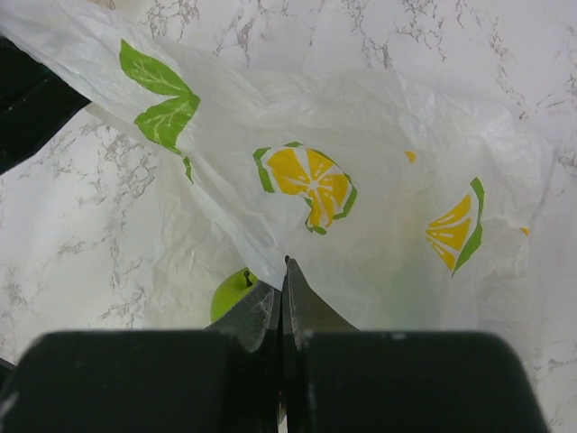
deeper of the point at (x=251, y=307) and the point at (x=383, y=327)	the point at (x=383, y=327)
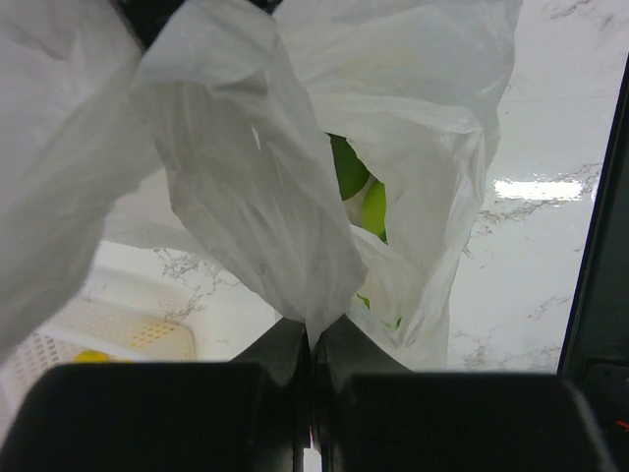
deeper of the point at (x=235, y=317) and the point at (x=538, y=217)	the point at (x=235, y=317)
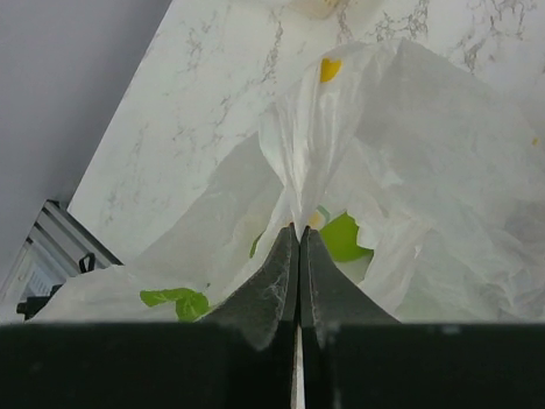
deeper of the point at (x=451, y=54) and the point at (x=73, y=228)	the point at (x=73, y=228)
